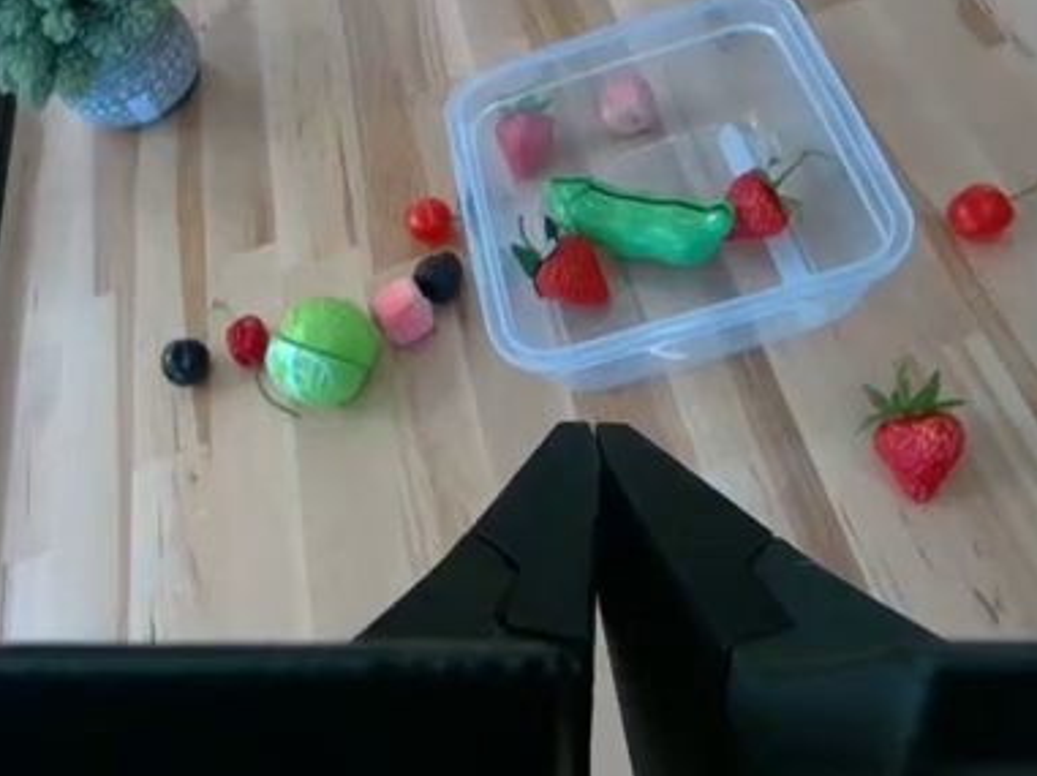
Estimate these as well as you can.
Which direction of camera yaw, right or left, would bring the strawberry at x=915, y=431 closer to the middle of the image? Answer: Right
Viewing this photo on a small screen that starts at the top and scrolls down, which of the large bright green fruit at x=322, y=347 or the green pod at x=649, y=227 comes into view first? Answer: The green pod
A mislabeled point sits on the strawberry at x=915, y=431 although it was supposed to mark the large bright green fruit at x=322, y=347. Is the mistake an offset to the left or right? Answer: Right
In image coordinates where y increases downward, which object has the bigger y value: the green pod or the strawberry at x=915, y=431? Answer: The strawberry
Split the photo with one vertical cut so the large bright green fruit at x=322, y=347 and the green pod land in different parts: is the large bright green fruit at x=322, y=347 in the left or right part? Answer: Left
